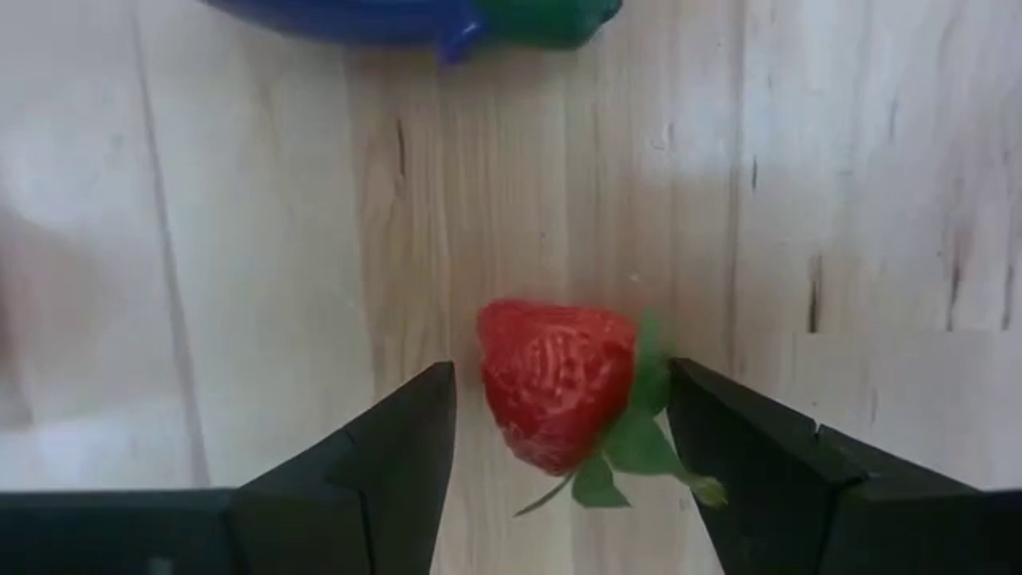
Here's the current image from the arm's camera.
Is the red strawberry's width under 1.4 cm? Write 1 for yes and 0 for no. 0
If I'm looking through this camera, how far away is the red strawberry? approximately 9.1 cm
